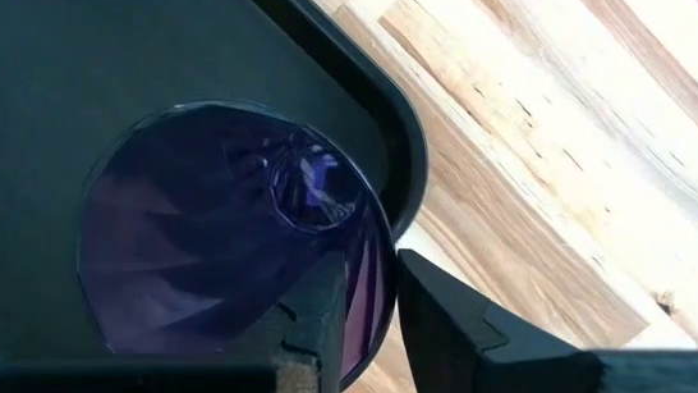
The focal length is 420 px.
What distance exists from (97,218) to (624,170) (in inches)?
11.26

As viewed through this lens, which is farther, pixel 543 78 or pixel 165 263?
pixel 543 78

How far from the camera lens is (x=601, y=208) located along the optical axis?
0.268 m

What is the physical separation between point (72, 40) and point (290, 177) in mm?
232

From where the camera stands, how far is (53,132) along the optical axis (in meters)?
0.265

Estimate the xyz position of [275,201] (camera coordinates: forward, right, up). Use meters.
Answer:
(0.117, -0.021, -0.001)

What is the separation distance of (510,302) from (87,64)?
316 mm

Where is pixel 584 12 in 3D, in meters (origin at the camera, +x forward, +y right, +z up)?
(0.248, 0.139, 0.109)

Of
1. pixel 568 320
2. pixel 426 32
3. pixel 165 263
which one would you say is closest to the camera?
pixel 165 263

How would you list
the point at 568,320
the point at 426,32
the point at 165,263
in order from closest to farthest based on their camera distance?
the point at 165,263
the point at 426,32
the point at 568,320

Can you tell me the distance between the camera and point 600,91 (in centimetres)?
25.6

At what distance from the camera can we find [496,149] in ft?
0.862

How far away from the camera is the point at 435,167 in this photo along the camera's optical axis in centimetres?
26.6

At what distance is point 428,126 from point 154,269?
0.191 metres

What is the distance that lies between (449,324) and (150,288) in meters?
0.085

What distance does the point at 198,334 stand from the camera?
0.114 metres

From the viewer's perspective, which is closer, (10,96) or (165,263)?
(165,263)

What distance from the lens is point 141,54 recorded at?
25.6 cm

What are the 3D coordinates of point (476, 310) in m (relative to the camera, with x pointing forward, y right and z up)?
(0.073, 0.022, -0.020)

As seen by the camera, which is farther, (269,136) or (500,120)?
(500,120)

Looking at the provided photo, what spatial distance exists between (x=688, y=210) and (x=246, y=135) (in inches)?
11.31

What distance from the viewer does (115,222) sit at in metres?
0.113

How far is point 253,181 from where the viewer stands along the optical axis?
11.7 centimetres
